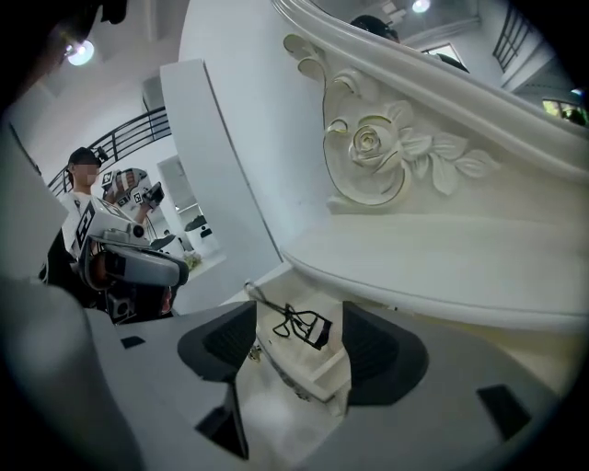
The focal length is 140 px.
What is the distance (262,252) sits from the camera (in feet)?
2.345

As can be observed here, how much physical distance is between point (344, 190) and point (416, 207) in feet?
0.347

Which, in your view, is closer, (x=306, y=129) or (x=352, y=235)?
(x=352, y=235)

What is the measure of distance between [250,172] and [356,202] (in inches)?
20.53

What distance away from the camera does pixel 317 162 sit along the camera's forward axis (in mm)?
274

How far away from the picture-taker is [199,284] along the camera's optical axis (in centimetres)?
55.2

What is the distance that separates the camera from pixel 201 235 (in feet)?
5.323

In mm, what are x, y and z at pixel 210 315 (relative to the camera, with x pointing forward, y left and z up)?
(61, 45, -43)

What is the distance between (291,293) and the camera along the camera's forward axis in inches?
8.25

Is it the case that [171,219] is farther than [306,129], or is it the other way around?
[171,219]

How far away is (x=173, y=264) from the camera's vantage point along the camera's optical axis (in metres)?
0.108

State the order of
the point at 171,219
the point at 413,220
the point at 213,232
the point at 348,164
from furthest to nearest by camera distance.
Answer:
the point at 171,219 > the point at 213,232 > the point at 348,164 > the point at 413,220

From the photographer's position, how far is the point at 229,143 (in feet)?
1.842

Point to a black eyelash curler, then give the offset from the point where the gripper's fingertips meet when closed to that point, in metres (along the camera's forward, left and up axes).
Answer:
[304, 327], offset (0.059, -0.019, -0.072)

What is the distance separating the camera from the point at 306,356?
0.128m

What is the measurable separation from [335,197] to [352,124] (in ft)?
0.392

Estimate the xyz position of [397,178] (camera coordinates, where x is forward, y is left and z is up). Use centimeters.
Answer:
(13.8, -12.2, 6.8)

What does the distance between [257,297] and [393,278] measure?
17.0 cm
